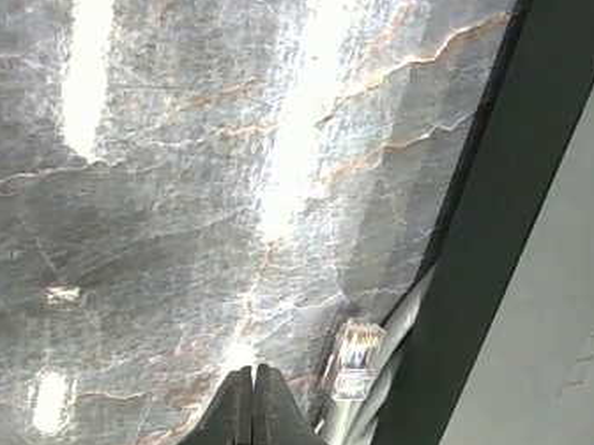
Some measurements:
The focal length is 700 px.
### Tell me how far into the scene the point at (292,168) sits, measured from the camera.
about 16.0 cm

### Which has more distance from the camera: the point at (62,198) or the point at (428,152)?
the point at (428,152)

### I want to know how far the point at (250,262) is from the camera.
about 16.6 cm

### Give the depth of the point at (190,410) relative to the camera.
about 17.8 cm

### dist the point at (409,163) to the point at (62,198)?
about 8.9 cm

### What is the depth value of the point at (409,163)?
about 18.1 cm

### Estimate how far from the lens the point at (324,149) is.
about 16.3 cm

